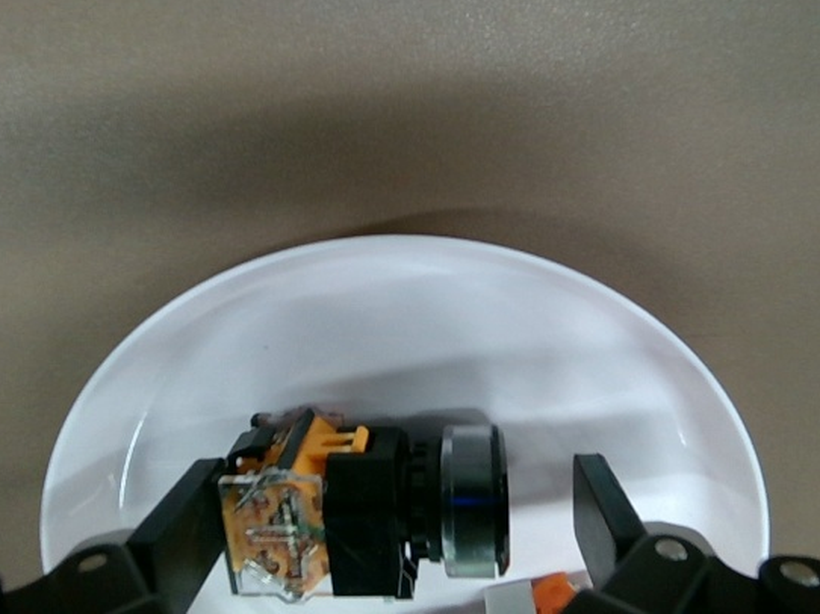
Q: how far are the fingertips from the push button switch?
3.1 centimeters

